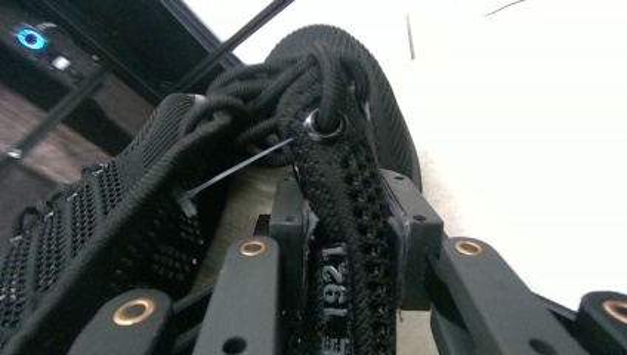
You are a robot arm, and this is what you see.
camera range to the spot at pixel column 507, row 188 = 34.4 centimetres.
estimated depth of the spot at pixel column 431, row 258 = 7.6 centimetres.
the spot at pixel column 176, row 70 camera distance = 141.3 centimetres.
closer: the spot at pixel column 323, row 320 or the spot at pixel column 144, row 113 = The spot at pixel column 323, row 320.
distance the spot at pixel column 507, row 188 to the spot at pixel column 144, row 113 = 148.2 centimetres.
